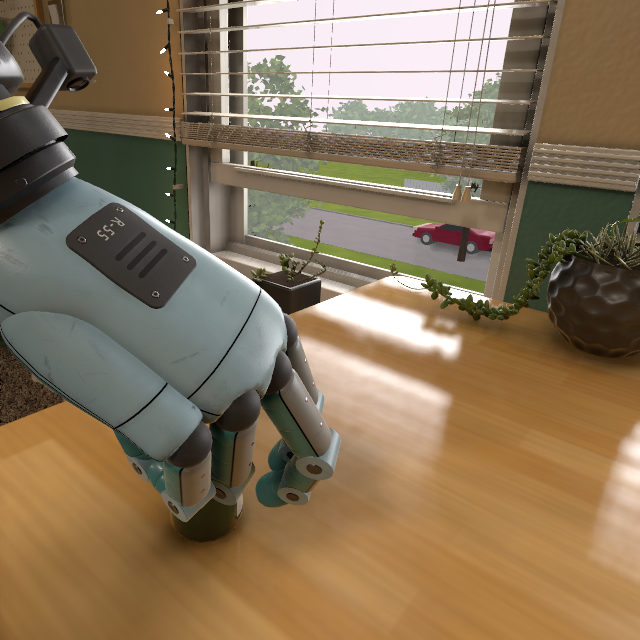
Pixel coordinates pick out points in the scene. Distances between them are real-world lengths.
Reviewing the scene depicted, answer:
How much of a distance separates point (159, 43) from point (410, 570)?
1.352 metres

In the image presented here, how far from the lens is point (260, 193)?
60.490 ft

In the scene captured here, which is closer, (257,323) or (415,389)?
(257,323)

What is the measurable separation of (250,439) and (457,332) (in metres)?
0.489

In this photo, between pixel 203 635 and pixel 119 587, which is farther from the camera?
pixel 119 587

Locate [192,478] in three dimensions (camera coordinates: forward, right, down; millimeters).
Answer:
(183, -48, 59)

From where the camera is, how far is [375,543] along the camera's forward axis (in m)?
0.311

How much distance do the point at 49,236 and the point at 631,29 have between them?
799 mm

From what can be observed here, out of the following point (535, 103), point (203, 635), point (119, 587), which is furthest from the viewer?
point (535, 103)

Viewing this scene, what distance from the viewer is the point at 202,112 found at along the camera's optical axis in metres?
1.230

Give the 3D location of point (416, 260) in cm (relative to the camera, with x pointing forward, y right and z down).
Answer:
(2361.8, 465.6, -287.1)

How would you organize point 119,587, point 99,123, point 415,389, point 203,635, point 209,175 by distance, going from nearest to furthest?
1. point 203,635
2. point 119,587
3. point 415,389
4. point 209,175
5. point 99,123

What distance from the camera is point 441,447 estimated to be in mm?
408

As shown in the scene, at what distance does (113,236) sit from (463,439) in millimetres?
340

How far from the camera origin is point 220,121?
124.9 centimetres

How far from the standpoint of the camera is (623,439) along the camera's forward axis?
1.424ft

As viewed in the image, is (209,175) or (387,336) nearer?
(387,336)

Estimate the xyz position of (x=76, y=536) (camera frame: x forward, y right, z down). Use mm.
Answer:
(303, -151, 134)

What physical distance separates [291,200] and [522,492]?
2119.5cm

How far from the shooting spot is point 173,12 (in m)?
1.179

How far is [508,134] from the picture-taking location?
0.771 meters

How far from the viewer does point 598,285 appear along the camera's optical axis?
0.550m

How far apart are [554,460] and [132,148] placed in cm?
140.6
